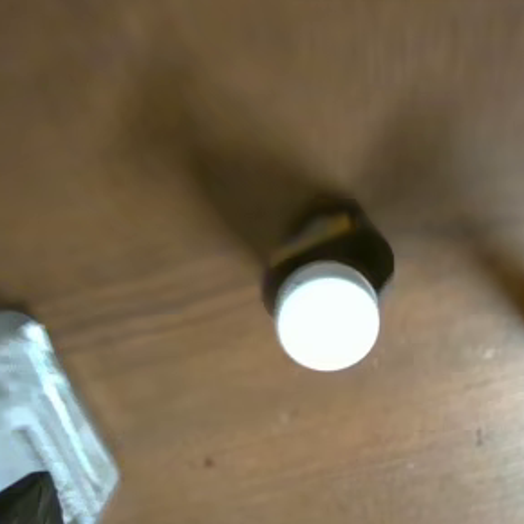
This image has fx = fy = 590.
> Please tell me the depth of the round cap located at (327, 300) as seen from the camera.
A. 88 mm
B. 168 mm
B.
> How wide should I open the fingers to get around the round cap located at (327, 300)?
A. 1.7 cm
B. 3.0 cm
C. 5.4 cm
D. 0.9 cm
B.
